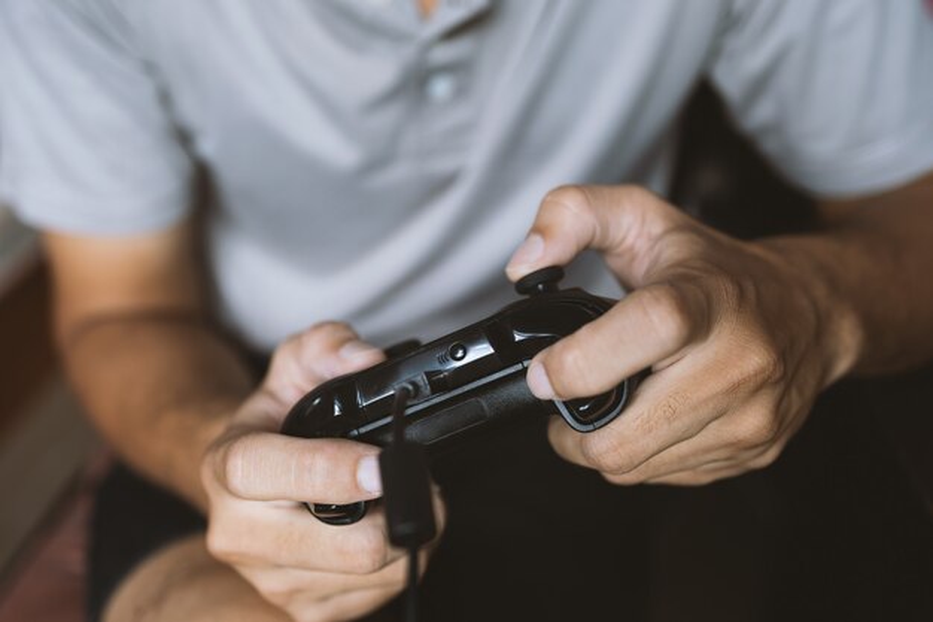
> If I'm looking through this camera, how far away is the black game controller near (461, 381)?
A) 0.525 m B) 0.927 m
A)
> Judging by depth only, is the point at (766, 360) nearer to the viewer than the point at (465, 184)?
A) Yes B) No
A)
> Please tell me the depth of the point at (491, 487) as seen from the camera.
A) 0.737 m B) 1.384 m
A)
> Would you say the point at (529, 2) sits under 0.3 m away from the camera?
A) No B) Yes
A)
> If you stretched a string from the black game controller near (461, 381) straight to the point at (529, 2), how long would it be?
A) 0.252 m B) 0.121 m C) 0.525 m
A)
